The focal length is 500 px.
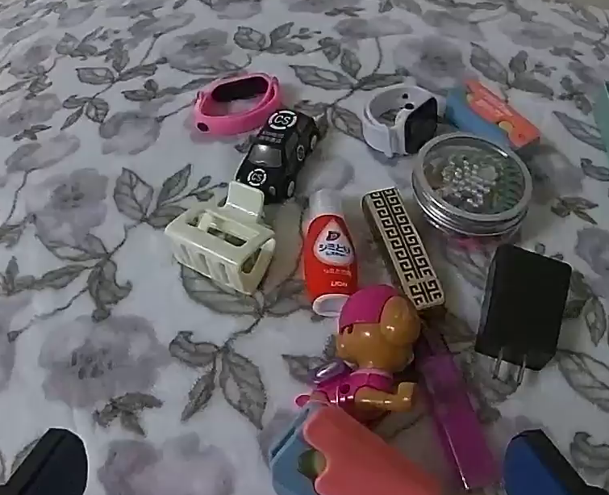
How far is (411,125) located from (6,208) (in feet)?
0.967

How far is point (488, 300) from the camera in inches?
9.20

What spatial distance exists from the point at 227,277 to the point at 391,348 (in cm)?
9.7

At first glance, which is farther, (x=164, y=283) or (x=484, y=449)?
(x=164, y=283)

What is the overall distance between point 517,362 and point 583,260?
87 millimetres

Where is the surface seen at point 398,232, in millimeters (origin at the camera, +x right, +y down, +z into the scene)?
(51, -8, 266)

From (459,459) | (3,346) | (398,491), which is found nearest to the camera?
(398,491)

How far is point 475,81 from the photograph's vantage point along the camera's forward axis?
1.208 feet

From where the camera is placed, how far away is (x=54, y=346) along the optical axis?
0.837ft

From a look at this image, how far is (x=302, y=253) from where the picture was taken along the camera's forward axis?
11.05 inches

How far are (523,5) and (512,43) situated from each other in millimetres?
95

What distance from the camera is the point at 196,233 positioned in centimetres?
25.5

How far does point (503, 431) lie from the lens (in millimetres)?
213

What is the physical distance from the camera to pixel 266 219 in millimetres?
297

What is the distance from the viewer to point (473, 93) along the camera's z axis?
1.077ft

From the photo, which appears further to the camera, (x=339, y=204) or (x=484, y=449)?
(x=339, y=204)

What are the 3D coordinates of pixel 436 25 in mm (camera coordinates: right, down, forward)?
(123, -209, 420)
